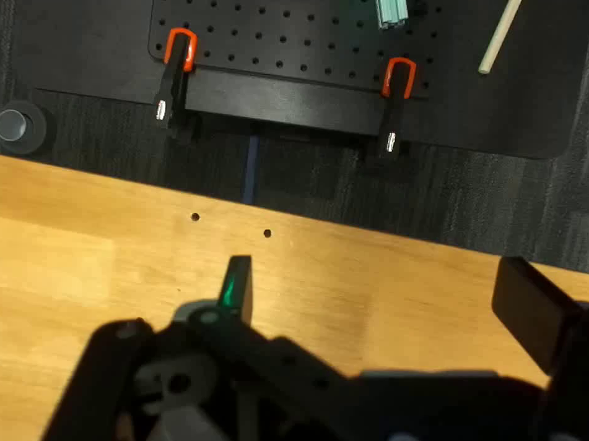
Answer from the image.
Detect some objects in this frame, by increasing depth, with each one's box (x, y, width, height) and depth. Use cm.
- wooden dowel: [478, 0, 44, 74]; 46.2 cm
- orange and black clamp: [375, 58, 42, 101]; 46.7 cm
- black perforated board: [149, 0, 302, 98]; 47.4 cm
- orange and black clamp: [155, 28, 43, 101]; 47.5 cm

